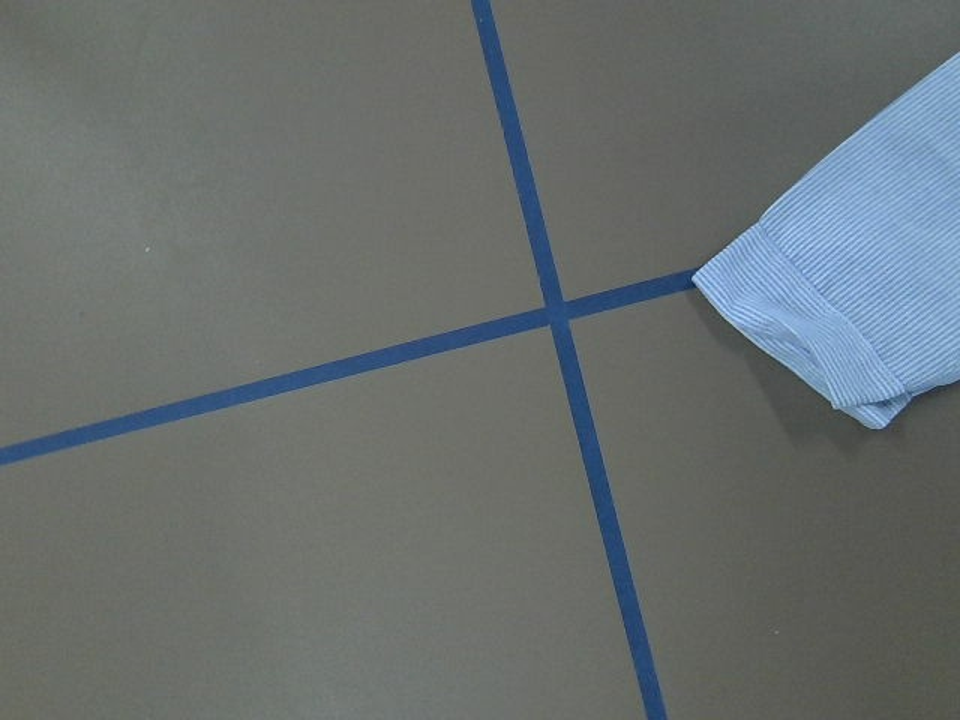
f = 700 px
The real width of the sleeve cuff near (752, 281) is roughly 4cm.
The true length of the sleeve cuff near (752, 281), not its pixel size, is 11cm.
